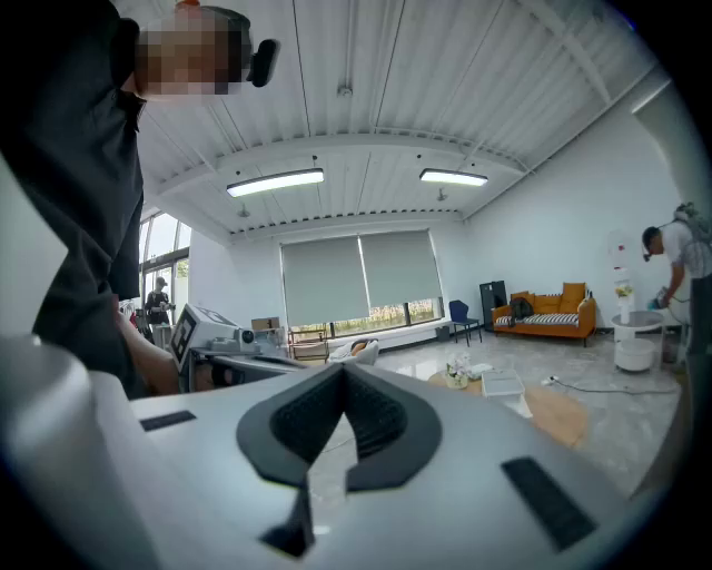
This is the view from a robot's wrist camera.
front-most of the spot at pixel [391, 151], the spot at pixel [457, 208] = spot at pixel [391, 151]
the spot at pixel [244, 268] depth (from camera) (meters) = 3.42
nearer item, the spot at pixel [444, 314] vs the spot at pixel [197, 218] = spot at pixel [197, 218]
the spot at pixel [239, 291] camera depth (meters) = 3.36
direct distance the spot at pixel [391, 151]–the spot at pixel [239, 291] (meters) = 3.80
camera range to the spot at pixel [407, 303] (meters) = 3.75
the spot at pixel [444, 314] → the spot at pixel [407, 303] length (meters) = 0.99
